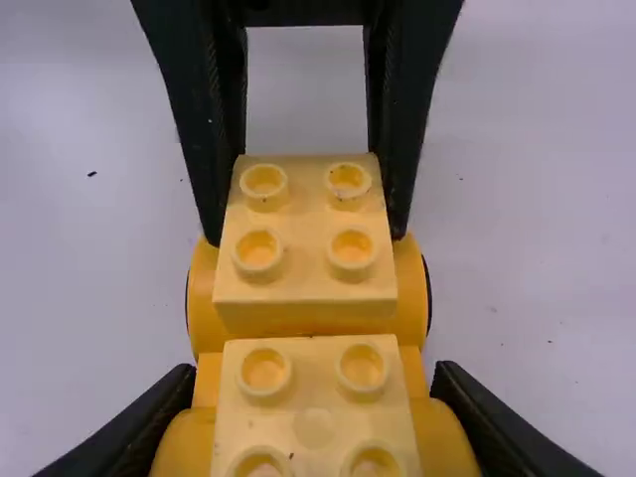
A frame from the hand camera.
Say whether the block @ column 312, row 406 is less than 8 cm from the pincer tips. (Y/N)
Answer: Y
